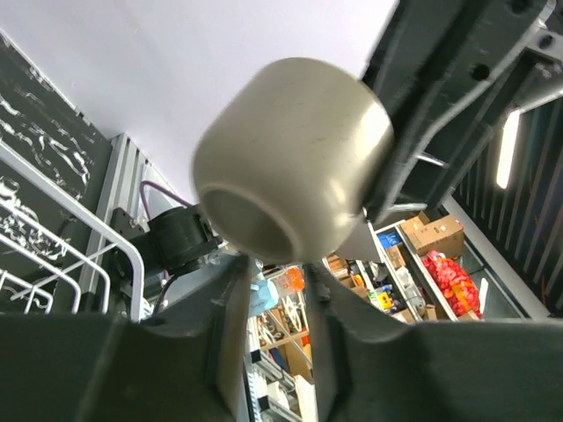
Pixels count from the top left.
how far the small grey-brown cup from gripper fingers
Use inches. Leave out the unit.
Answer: 2.4
